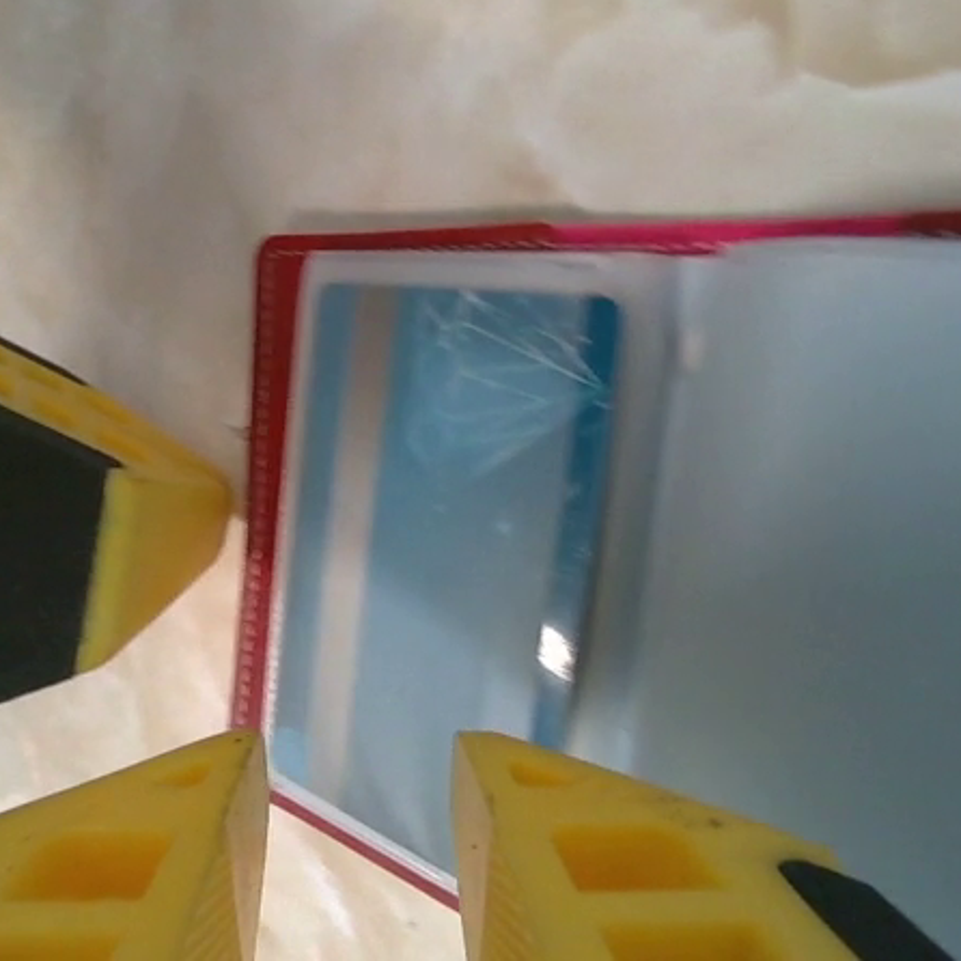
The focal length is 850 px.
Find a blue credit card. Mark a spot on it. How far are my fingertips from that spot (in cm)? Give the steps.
Where the fingertips would meet: pixel (361, 773), depth ≈ 9.3 cm
Blue credit card: pixel (453, 412), depth ≈ 12.6 cm
Forward = object depth - fingertip depth = 12.6 - 9.3 = 3.3 cm
Right of the fingertips ≈ 1.4 cm
Down from the fingertips ≈ -4.1 cm
Straight-line distance = √(forward² + right² + down²) = √(3.3² + 1.4² + (-4.1)²) = 5.4 cm
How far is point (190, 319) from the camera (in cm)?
18.0
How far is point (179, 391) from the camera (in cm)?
18.3
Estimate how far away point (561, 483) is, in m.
0.12
